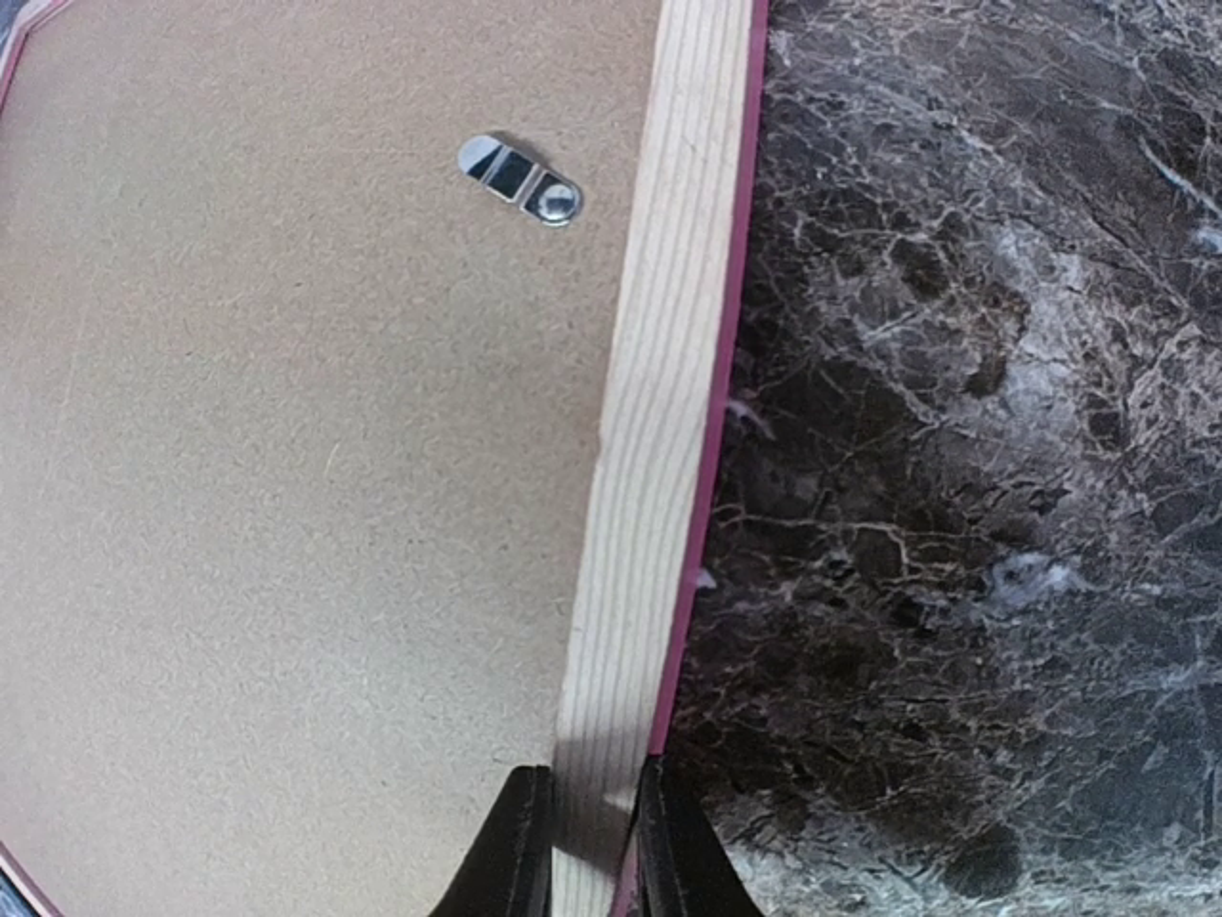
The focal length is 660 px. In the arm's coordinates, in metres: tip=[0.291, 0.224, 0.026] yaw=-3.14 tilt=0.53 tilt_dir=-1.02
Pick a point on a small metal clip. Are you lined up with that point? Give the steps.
Small metal clip: pixel (545, 195)
Going straight down, the gripper lands at: (623, 749)
Gap right in the image ≈ -0.015 m
Gap up in the image ≈ 0.101 m
Image right, in the arm's axes = (cos(yaw), sin(yaw)) = (cos(-3.14), sin(-3.14)) = (-1.000, -0.002)
Image up, in the arm's axes = (-sin(yaw), cos(yaw)) = (0.002, -1.000)
Move = gap right * image right + gap up * image up = -0.015 * (-1.000, -0.002) + 0.101 * (0.002, -1.000) = (0.015, -0.101) m
Target = tip + move = (0.291, 0.224) + (0.015, -0.101) = (0.306, 0.123) m
Distance to move = sqrt(0.015^2 + (-0.101)^2) = 0.102 m
Lined up (within 0.02 m)? 0.102 >= 0.02, so no
